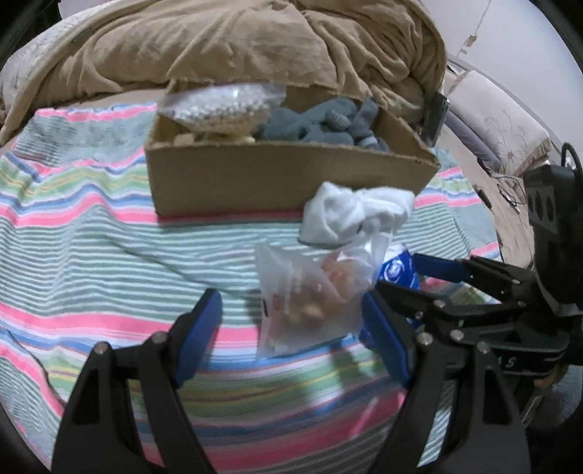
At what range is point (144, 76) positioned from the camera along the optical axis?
0.275 meters

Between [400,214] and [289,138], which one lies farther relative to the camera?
[289,138]

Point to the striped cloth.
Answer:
(91, 255)

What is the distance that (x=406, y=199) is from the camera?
15.9 cm

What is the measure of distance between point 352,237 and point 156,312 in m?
0.140

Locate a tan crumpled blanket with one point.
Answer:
(255,44)

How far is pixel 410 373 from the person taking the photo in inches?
2.28

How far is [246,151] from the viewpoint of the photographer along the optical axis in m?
0.115

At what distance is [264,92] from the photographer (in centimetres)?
13.4

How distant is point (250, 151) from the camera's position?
0.380 ft

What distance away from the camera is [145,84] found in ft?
0.976

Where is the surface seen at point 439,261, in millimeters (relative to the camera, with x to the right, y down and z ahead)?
(129, 22, 160)

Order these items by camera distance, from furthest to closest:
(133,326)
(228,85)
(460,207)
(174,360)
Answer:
(460,207) → (228,85) → (133,326) → (174,360)

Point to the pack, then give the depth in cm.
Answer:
(397,270), 15.5 cm

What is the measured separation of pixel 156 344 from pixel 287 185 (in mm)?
122

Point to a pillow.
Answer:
[503, 120]

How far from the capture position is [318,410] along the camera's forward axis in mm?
89

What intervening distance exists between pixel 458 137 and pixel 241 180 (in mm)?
1325

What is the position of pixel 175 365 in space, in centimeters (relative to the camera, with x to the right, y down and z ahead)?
(-4.0, 4.6, 6.2)

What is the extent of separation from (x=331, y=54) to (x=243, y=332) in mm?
505

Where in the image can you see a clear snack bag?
(310,295)

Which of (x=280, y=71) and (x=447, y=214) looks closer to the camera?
(x=447, y=214)

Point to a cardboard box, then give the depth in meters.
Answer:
(284, 175), 0.140 meters
